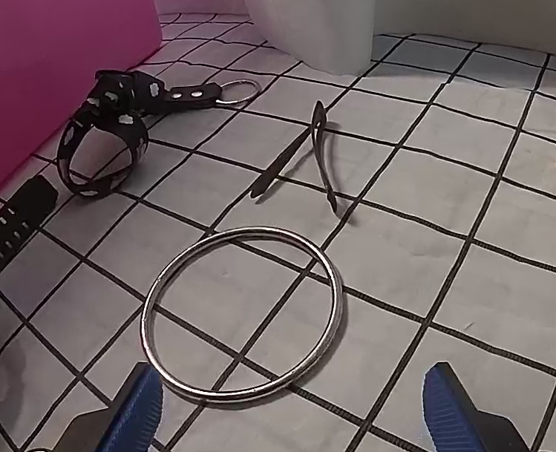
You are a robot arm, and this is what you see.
1. What's the camera's distance to pixel (31, 424)?
about 13.7 centimetres
2. What distance separates pixel (237, 299) from pixel (116, 450)?
about 8.3 centimetres
3. Say the depth of pixel (237, 299).
about 15.8 centimetres
4. Can you tell if pixel (308, 317) is more than 8 centimetres away from the camera? Answer yes or no.
yes
5. Would you say pixel (178, 53) is behind pixel (116, 450), depth-wise, from the camera's view? Answer yes or no.
yes
6. Quick one: depth of pixel (493, 70)?
about 23.2 centimetres
